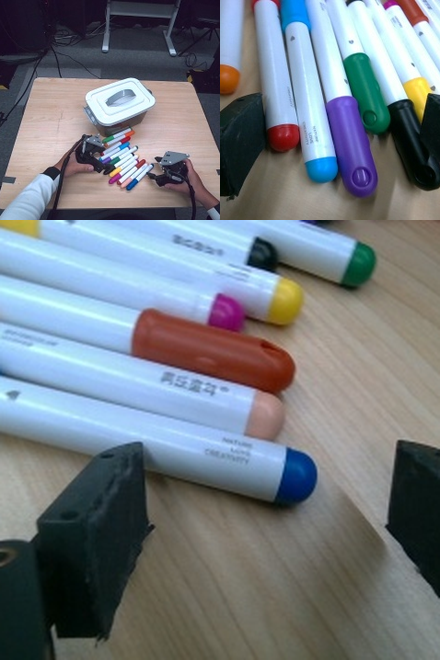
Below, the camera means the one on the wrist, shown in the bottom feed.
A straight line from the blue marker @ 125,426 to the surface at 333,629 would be 3 inches long.
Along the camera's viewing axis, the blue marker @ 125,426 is 4 inches out.
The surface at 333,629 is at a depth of 4 inches.
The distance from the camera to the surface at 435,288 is 6 inches.
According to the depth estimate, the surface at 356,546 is 4 inches from the camera.
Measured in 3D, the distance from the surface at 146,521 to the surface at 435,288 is 6 inches.
